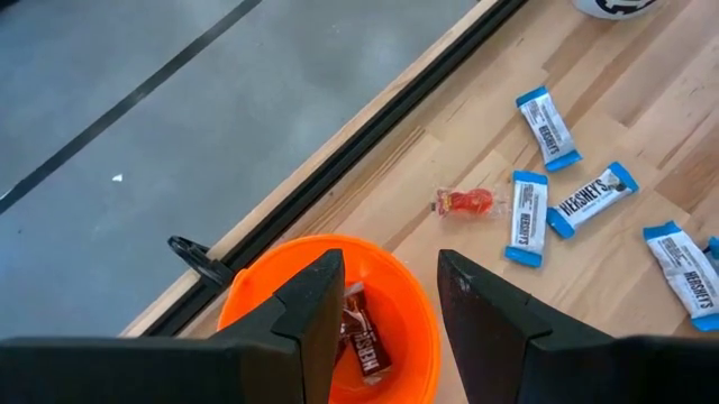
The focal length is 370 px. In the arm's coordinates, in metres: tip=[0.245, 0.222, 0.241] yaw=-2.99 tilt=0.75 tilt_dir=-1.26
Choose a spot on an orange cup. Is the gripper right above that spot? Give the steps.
Orange cup: at (398, 302)
Spot straight below the gripper: (409, 315)
Error right in the picture ≈ -0.008 m
Error up in the picture ≈ 0.009 m
Picture right, in the arm's axes = (cos(yaw), sin(yaw)) = (cos(-2.99), sin(-2.99)) = (-0.989, -0.151)
Picture up, in the arm's axes = (-sin(yaw), cos(yaw)) = (0.151, -0.989)
Move = error right * picture right + error up * picture up = -0.008 * (-0.989, -0.151) + 0.009 * (0.151, -0.989) = (0.009, -0.008) m
Goal = tip + move = (0.245, 0.222) + (0.009, -0.008) = (0.254, 0.214) m
Distance to move = sqrt(0.009^2 + (-0.008)^2) = 0.012 m
Lined up (within 0.02 m)? 0.012 < 0.02, so yes
